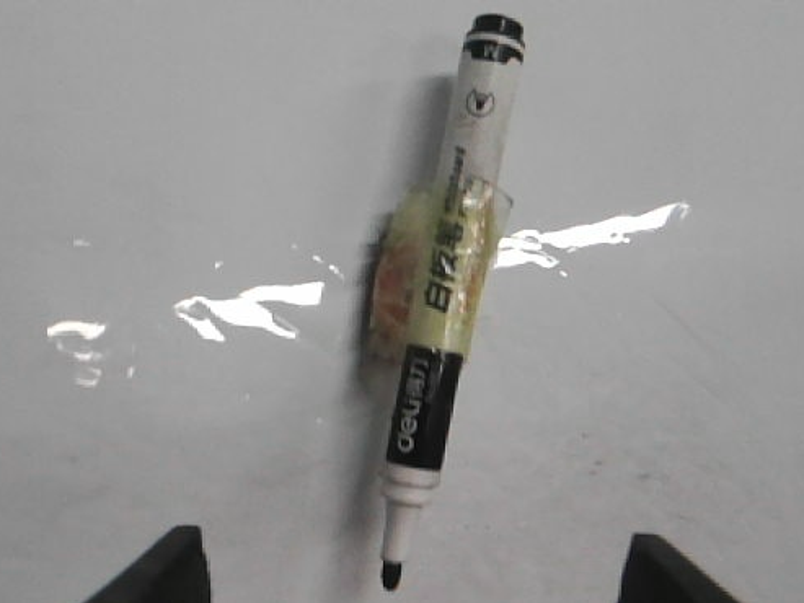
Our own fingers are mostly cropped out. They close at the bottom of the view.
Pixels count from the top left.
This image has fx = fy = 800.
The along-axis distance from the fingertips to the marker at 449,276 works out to 8.5 cm.
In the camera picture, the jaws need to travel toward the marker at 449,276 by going up.
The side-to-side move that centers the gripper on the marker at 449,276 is 0.8 cm to the right.
